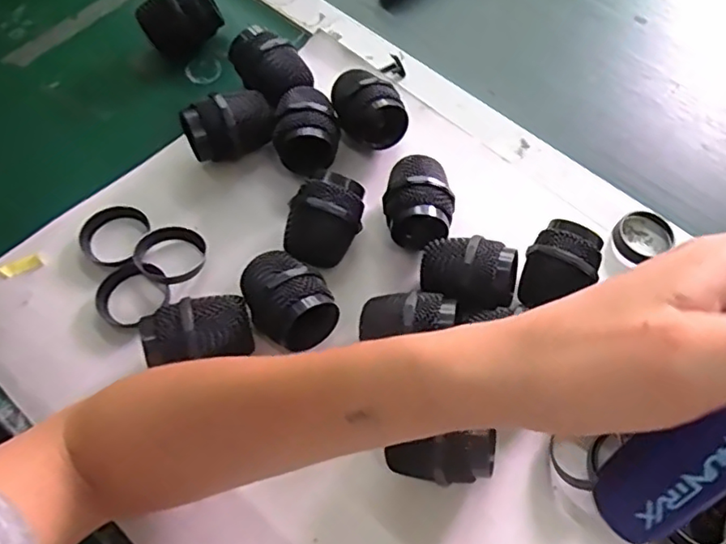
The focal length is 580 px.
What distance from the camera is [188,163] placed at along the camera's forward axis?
1.507 ft

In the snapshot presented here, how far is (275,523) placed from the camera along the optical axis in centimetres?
34.9

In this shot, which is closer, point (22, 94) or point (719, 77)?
point (719, 77)

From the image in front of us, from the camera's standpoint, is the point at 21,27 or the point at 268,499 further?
the point at 21,27

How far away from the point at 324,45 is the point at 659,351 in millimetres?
427

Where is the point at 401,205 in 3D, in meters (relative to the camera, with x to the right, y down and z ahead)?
(0.027, -0.045, 0.379)

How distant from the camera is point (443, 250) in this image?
0.365m

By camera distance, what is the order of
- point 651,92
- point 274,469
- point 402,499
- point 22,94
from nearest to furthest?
point 274,469
point 402,499
point 651,92
point 22,94

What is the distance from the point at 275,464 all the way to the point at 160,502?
6.9cm

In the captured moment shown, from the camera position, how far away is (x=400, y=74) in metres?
0.481

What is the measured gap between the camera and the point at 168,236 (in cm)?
43.0

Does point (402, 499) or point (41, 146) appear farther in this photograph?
point (41, 146)

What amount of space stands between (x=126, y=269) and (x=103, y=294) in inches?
0.85

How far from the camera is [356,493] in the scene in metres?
0.348

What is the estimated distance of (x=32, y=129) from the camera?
507 mm

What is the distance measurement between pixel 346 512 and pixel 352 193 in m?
0.197

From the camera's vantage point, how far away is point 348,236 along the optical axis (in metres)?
0.397

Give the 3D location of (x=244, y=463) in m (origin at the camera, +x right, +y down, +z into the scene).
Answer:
(-0.051, 0.086, 0.277)

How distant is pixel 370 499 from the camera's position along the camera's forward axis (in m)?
0.345

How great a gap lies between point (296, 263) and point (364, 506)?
0.489 feet

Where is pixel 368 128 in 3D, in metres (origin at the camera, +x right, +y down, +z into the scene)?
(0.006, -0.107, 0.425)

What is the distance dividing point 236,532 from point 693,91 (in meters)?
0.489

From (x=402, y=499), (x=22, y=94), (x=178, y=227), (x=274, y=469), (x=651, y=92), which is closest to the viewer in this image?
(x=274, y=469)
